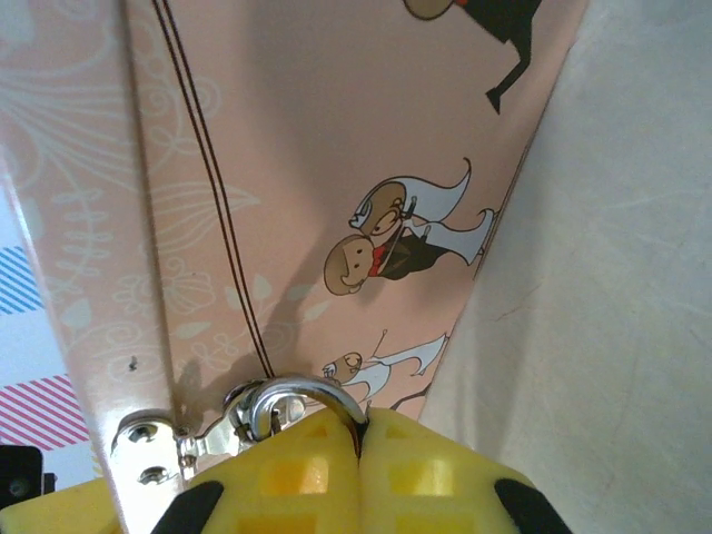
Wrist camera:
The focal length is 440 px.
**Question:** Where along the depth axis is the point at [292, 403], counting from the camera?
**Answer:** 9.8 cm

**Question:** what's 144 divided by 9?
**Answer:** 16

**Question:** Tell me the distance from the camera to the spot at pixel [543, 106].
**Answer:** 8.2 cm

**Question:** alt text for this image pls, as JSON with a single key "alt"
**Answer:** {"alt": "Yellow gripper fingers at a curved silver metal piece beside a pink case with cartoon figures"}

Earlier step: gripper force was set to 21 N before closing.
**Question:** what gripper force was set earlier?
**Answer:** 21 N

**Question:** how far between the spot at pixel [543, 106] and the point at [292, 403]
**Answer:** 8.0 cm

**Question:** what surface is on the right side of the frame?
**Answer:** A plain, off-white surface with a few faint marks.

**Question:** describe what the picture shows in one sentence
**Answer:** A close-up of yellow gripper fingers around a curved silver metal piece near a latch on a pink case decorated with cartoon figures and pale floral patterns.

**Question:** How far apart are the spot at pixel [541, 354] and the spot at pixel [308, 277] in real space, point to point?
**Answer:** 5.2 cm

